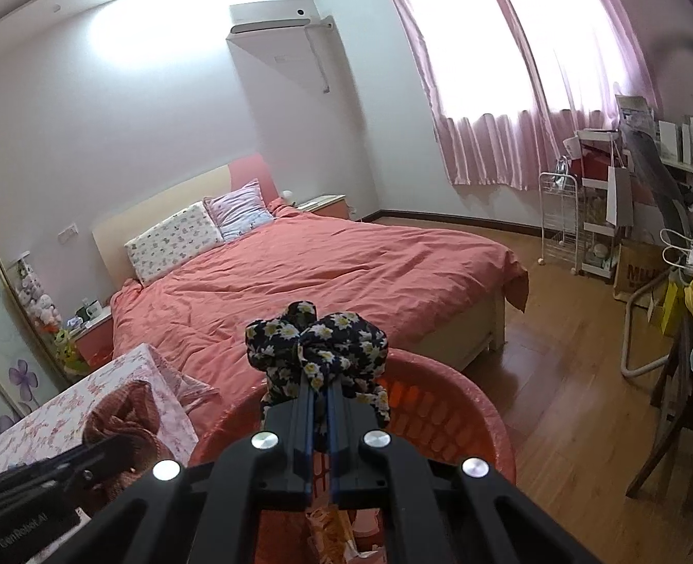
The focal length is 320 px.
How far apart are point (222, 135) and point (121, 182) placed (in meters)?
0.90

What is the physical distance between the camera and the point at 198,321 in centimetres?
112.6

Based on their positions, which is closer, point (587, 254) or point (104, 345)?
point (587, 254)

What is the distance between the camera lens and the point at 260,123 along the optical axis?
2.42 metres

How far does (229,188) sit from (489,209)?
6.741ft

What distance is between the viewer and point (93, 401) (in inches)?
13.42

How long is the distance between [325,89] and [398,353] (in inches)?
121.51

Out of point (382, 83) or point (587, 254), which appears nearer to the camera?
point (587, 254)

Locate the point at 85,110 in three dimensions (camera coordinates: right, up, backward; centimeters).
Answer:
(-194.6, 138.6, -152.5)

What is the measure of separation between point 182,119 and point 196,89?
0.969 ft

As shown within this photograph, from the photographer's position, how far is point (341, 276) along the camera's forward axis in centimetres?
112.3

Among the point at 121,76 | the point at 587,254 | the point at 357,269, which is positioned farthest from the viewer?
the point at 121,76

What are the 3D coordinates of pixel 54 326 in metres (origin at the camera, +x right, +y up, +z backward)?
(-2.120, -0.285, -1.553)

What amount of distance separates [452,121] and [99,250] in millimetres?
2808

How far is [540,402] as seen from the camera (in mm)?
924

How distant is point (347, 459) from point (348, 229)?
5.160 feet

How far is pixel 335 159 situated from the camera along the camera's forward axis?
2.91 metres

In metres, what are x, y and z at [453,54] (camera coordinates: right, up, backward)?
(0.811, 1.659, -1.778)

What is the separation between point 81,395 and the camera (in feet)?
1.19

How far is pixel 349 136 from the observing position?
2.94 m

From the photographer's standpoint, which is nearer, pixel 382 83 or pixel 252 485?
pixel 252 485

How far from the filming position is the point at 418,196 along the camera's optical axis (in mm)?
2856

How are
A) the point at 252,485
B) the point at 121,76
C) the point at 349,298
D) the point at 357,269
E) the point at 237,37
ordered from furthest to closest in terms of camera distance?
the point at 237,37, the point at 121,76, the point at 357,269, the point at 349,298, the point at 252,485
